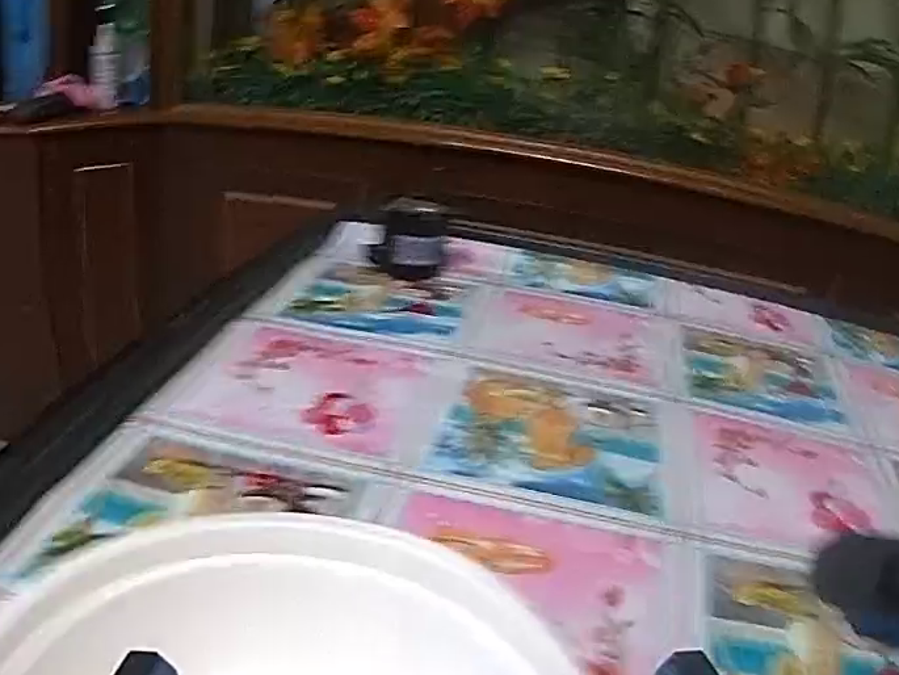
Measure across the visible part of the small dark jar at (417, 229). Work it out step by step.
Real span ≈ 6.7 cm
Opposite edges: (400, 279), (427, 201)
Span in pixels = sqrt((427 - 400)^2 + (279 - 201)^2) = 83 px
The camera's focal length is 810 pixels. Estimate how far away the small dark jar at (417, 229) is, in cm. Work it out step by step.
Distance = focal length * real span / span in pixels = 810 * 6.7 / 83 = 65.4 cm
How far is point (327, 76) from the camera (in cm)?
134.5
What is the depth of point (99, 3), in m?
1.35
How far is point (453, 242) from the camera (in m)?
0.73
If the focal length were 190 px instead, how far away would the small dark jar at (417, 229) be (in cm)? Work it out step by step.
Distance = focal length * real span / span in pixels = 190 * 6.7 / 83 = 15.3 cm
